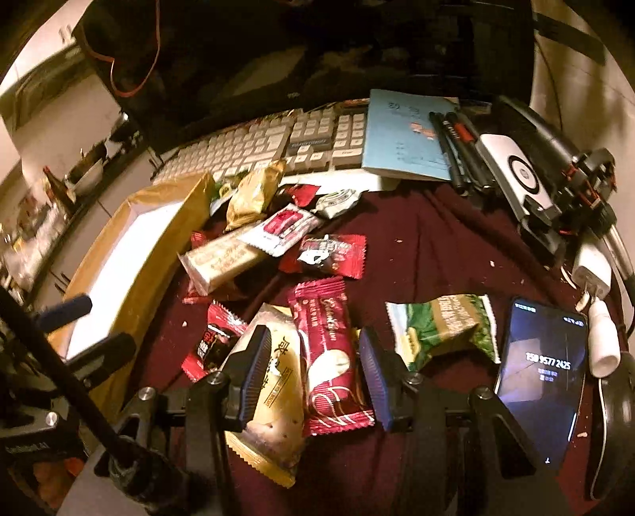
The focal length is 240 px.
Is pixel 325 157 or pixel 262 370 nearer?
pixel 262 370

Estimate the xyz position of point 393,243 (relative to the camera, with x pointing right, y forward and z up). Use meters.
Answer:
(0.059, 0.181, 0.020)

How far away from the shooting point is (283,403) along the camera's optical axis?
116mm

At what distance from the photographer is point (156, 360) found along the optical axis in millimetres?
173

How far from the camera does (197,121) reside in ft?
1.16

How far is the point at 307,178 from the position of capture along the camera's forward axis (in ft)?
0.84

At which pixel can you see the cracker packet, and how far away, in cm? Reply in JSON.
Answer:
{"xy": [274, 396], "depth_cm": 11.9}

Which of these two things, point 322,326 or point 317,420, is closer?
point 317,420

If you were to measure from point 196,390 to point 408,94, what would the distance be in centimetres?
36.7

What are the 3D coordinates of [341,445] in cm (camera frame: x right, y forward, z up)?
(1.4, 10.9, -9.6)

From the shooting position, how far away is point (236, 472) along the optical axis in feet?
0.35

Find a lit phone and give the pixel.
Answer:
(543, 377)

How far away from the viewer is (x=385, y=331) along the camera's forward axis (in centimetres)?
14.3

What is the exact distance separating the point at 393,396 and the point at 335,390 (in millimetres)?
40

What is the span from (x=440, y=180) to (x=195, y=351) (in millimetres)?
245

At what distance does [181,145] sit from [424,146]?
17.87 inches

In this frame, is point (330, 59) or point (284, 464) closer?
point (284, 464)

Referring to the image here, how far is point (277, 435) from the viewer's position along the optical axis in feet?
0.35

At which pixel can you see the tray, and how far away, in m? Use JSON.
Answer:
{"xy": [131, 254], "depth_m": 0.286}

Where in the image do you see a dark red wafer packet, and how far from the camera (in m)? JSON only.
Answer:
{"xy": [330, 357], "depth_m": 0.113}

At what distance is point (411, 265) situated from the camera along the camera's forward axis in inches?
6.46

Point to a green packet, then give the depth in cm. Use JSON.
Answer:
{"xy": [440, 329], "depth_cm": 10.9}
